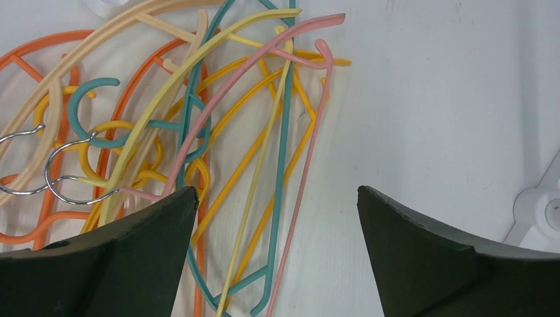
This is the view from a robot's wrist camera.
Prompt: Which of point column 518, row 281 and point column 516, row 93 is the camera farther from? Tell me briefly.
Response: Point column 516, row 93.

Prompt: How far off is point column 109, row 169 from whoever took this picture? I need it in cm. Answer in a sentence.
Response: I'd estimate 26.5 centimeters.

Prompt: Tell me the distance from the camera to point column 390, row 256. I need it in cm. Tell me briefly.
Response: 10.6 centimeters or so.

